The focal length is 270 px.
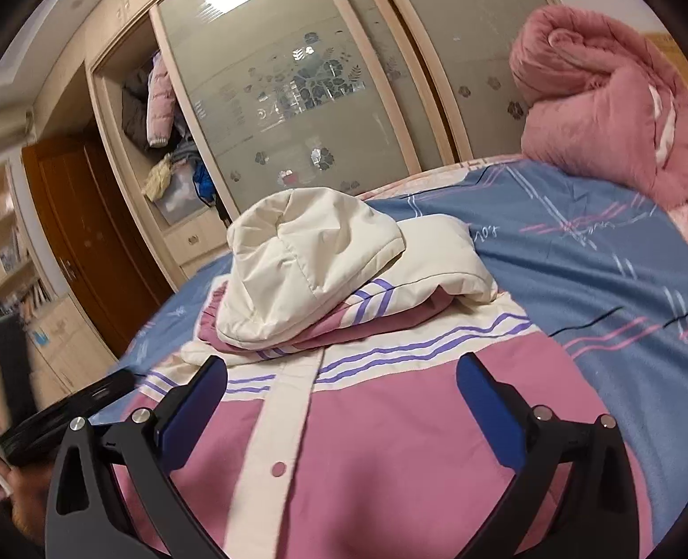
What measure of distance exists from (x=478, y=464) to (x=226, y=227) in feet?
4.387

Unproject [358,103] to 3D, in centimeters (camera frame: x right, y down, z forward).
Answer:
(5.5, -64.7, 86.1)

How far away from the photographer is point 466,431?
0.494 ft

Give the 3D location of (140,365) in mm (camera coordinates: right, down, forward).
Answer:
(-406, 170, 416)

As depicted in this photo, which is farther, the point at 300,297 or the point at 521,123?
the point at 521,123

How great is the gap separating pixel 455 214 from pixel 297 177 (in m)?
0.718

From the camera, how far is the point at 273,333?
27.5 cm

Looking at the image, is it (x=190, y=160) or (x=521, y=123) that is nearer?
(x=521, y=123)

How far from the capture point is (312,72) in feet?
2.647

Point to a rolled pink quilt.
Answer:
[605, 100]

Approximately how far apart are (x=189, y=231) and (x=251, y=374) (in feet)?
4.054

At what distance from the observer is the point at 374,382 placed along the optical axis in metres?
0.225

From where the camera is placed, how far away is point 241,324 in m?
0.300

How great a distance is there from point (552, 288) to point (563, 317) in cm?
4.0

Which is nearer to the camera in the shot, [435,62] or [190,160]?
[435,62]

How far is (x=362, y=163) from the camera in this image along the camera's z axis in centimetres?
97.9

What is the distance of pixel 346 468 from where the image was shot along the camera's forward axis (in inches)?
6.31

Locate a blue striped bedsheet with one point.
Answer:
(591, 277)

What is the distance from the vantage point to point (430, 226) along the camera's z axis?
0.317 meters
